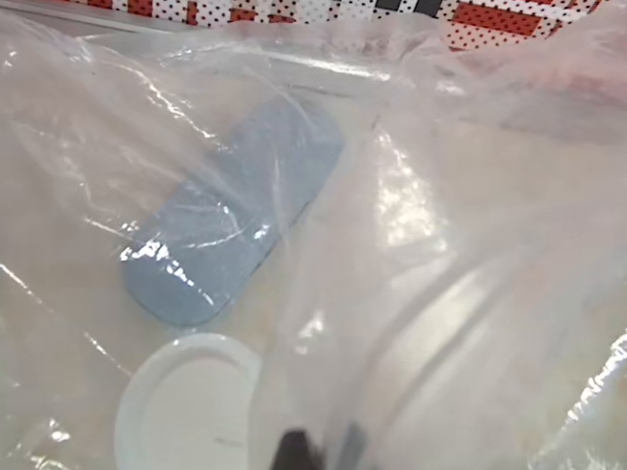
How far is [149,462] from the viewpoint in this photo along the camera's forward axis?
332 mm

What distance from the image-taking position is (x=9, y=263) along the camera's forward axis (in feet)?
1.187

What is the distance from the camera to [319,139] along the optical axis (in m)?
0.426

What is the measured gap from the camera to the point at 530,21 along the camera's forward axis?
491 mm

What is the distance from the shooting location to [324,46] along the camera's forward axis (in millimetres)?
512

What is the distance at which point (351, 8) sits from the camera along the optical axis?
490mm

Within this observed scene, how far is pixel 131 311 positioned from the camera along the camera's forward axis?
1.187 ft

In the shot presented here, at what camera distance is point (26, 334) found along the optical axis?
34.8cm

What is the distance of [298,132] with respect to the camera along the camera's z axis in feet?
1.375
